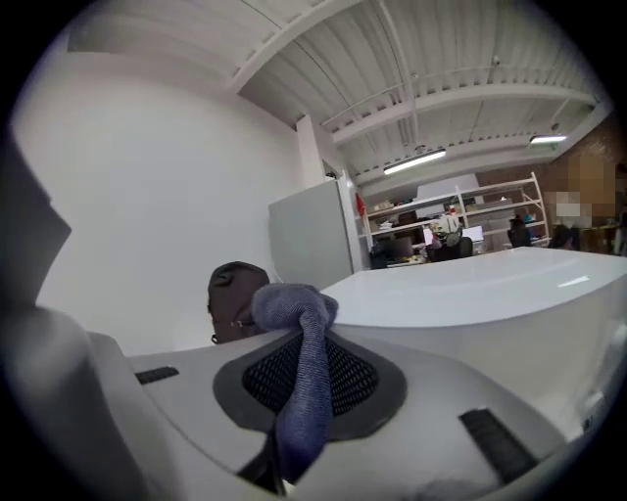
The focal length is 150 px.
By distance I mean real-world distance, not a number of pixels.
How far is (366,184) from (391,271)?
378.5cm

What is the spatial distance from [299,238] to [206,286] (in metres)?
0.574

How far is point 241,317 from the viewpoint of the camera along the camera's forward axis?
0.491 metres

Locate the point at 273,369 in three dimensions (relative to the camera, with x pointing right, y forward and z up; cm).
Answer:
(-2.3, 6.9, -6.7)

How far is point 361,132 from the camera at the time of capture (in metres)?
1.752

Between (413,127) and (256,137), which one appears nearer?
(256,137)

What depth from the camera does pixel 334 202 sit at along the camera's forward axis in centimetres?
76.3

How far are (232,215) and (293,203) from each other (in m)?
0.387

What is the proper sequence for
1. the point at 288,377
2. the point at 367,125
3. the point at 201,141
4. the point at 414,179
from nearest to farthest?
the point at 288,377 → the point at 201,141 → the point at 367,125 → the point at 414,179

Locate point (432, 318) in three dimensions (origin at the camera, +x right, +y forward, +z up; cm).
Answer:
(9.1, 9.1, -5.2)

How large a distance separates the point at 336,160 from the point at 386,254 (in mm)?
1973

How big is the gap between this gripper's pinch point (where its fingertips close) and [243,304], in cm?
50.6

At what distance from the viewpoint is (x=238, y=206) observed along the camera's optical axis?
879 mm

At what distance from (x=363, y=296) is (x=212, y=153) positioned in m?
1.160

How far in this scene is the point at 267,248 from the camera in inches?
40.15

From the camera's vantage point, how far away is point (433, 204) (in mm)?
2587

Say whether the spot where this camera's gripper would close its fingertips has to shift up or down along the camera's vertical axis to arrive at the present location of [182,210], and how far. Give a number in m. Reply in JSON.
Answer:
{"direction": "up", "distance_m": 0.265}

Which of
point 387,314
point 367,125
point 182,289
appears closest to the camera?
point 387,314

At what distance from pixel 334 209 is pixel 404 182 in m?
3.330

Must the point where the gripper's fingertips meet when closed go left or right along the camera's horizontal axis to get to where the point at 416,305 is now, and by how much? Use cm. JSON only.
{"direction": "right", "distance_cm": 10.6}

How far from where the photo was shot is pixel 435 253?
4.353 ft

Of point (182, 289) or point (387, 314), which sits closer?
point (387, 314)

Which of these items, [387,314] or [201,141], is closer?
[387,314]

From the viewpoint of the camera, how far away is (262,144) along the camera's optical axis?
1114mm

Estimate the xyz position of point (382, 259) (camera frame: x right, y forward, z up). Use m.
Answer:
(1.115, 2.296, -0.132)

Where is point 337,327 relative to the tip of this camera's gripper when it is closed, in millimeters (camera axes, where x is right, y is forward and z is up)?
(29, 24, -19)

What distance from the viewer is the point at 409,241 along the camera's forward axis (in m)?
2.524
